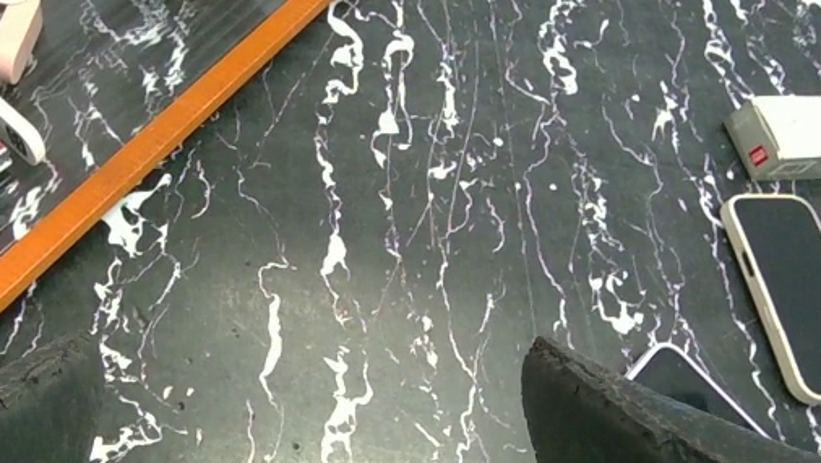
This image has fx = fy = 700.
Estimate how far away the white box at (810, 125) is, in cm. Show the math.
Actual size ≈ 6.2 cm
Edges: (810, 96), (810, 177)
Apparent size = 177 − 96 = 81 px
Distance = focal length × actual size ÷ apparent size = 700 × 6.2 ÷ 81 = 53.6 cm
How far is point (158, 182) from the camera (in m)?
0.42
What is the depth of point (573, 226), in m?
0.47
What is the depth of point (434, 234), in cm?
44.3
